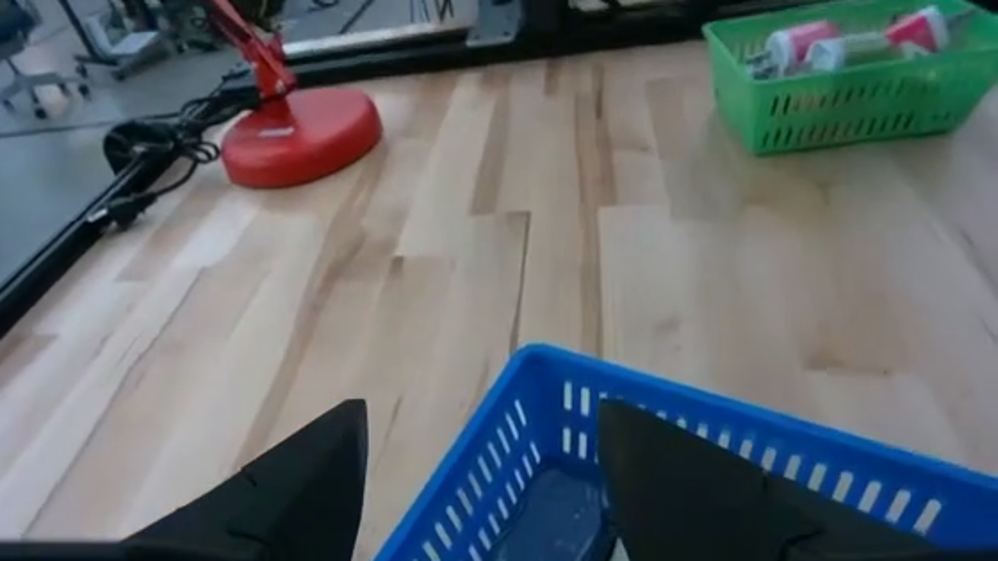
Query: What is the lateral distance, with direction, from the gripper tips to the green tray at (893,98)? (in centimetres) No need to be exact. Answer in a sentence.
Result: The side-to-side move that centers the gripper on the green tray at (893,98) is 27 cm to the right.
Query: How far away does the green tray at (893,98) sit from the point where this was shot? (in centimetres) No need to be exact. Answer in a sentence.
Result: The z-distance from the camera to the green tray at (893,98) is 35 cm.
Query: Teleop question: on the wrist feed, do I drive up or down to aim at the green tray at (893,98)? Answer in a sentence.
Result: In this camera frame, the fingers aim at the green tray at (893,98) once they move up.
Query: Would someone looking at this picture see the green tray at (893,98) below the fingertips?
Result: No.
